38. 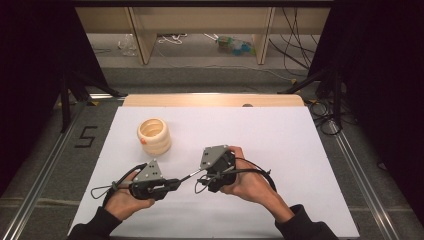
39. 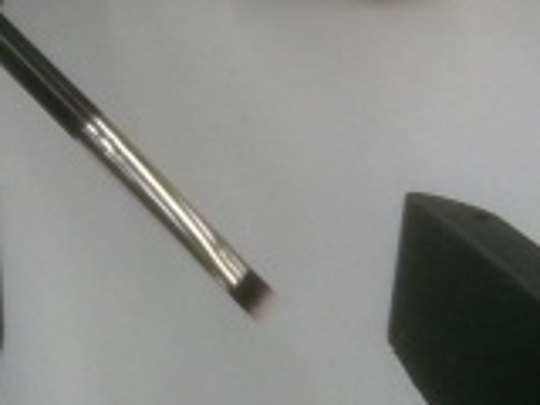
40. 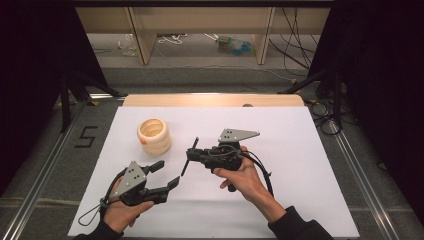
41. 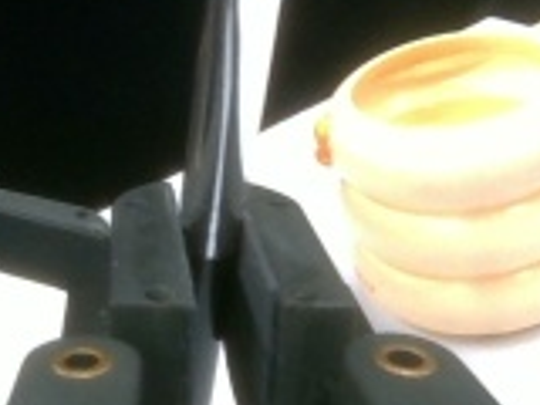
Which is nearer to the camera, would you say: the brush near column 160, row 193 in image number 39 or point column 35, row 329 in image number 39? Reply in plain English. Looks like the brush near column 160, row 193 in image number 39.
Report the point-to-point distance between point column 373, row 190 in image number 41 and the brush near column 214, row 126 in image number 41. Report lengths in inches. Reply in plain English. Straight line: 8.6 inches.
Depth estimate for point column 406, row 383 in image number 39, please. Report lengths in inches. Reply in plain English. Looks like 10.0 inches.
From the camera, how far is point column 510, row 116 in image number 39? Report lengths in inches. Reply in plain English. Roughly 12.5 inches from the viewpoint.
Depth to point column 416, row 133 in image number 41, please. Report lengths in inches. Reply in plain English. Somewhere near 11.1 inches.
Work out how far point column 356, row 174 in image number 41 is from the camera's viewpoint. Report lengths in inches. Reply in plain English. Roughly 11.7 inches.
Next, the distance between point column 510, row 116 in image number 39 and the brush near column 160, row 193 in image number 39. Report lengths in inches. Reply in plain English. 8.4 inches
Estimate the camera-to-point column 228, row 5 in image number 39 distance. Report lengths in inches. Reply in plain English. Depth: 11.0 inches.
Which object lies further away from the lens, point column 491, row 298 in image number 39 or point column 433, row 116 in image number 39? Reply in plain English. Looks like point column 433, row 116 in image number 39.
